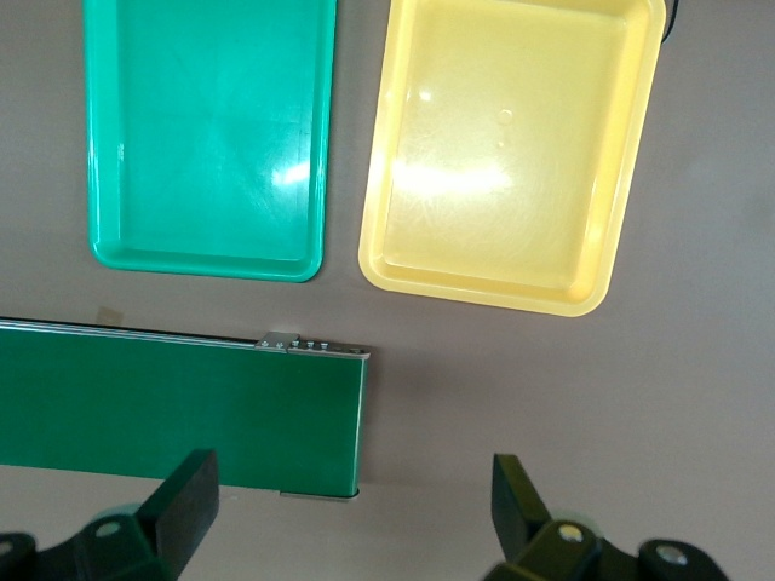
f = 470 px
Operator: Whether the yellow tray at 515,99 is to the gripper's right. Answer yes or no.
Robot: Yes.
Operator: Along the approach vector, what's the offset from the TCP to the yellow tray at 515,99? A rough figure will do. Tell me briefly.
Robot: About 35 cm.
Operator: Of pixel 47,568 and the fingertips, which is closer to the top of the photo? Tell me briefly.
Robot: The fingertips are closer to the top edge than pixel 47,568.
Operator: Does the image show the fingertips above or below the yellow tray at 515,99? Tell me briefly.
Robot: In the image, the fingertips are below the yellow tray at 515,99.
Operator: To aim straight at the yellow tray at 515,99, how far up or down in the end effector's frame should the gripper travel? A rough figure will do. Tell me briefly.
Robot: 22 cm up in the tool frame.
